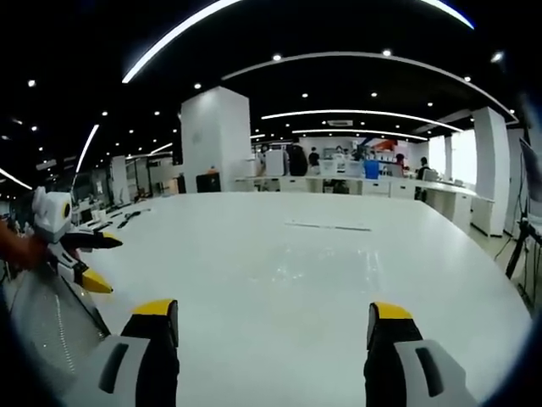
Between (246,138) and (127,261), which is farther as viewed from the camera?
(246,138)

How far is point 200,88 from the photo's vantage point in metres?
2.469

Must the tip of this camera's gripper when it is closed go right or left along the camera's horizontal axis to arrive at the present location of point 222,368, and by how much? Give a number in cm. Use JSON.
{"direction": "left", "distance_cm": 6.8}

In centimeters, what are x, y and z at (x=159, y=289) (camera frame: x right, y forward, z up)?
(-22.2, 28.8, -14.0)

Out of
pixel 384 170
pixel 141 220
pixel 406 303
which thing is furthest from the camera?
pixel 384 170

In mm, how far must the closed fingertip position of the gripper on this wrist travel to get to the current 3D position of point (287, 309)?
147

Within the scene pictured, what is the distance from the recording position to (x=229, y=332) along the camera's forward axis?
0.679ft

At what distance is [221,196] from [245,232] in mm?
818

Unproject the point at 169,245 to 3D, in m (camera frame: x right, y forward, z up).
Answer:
(-0.316, 0.493, -0.081)

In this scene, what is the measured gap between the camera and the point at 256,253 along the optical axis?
438 mm

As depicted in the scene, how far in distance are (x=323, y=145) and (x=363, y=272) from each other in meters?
6.217

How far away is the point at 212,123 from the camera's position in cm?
253.7

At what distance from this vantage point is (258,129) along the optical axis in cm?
539.9

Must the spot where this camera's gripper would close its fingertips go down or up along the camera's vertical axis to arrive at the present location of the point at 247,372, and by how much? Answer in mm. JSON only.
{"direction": "down", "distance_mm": 117}

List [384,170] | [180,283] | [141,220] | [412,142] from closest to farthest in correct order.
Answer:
[180,283], [141,220], [384,170], [412,142]

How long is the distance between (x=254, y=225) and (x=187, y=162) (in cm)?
289.7

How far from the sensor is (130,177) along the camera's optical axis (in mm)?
4580

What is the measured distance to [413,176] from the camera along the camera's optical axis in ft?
10.898

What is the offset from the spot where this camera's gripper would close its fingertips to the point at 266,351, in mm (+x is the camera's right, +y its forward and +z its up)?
(-17, 50, -107)

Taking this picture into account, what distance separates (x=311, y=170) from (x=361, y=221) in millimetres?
2203

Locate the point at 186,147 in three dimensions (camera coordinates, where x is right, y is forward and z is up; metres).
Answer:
(-1.542, 2.839, 1.302)

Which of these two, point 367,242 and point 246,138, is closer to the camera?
point 367,242

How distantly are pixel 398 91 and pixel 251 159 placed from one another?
3817 mm

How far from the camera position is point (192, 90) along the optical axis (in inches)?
101.10

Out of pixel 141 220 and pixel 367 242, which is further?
pixel 141 220

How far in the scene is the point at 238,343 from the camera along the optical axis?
18.9 cm

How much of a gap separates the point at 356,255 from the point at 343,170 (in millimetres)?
2442
